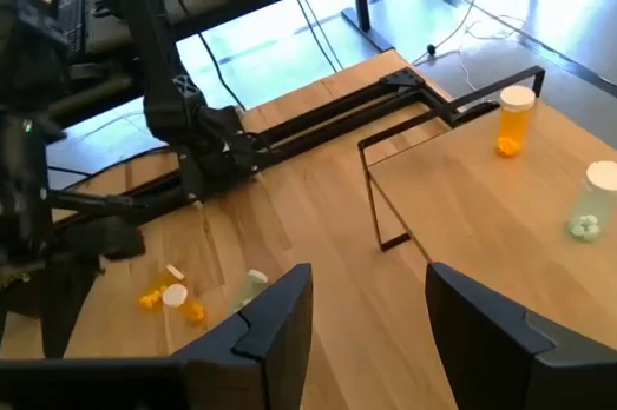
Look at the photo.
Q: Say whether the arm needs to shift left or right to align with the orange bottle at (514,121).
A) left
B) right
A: B
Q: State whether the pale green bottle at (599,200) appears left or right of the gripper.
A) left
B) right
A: B
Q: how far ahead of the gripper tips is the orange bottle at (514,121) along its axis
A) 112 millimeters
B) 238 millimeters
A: B
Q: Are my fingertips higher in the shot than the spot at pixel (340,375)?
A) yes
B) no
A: A
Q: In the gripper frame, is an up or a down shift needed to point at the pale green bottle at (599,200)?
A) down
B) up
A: A
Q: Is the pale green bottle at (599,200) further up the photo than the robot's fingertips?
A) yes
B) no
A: A
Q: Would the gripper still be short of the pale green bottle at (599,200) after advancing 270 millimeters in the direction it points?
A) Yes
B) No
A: B
